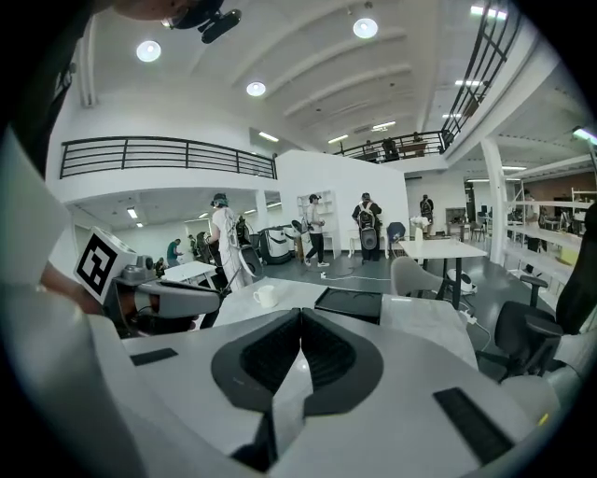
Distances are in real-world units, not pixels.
The direct distance between the spot at pixel (x=397, y=322) and the spot at pixel (x=266, y=298) works out to 0.58 meters.
The spot at pixel (x=266, y=298) has a depth from the camera of 0.66 meters.
The real-world distance between the spot at pixel (x=350, y=222) and the spot at pixel (x=420, y=183) is approximately 3.57 meters.
The nearer to the camera, of the spot at pixel (x=352, y=187) and the spot at pixel (x=412, y=219), is the spot at pixel (x=412, y=219).
Subtracting the depth of the spot at pixel (x=397, y=322) from that of the spot at pixel (x=420, y=183) gives 3.79 meters.
The depth of the spot at pixel (x=350, y=222) is 3.78 meters.
The spot at pixel (x=354, y=204) is at a depth of 3.63 meters.
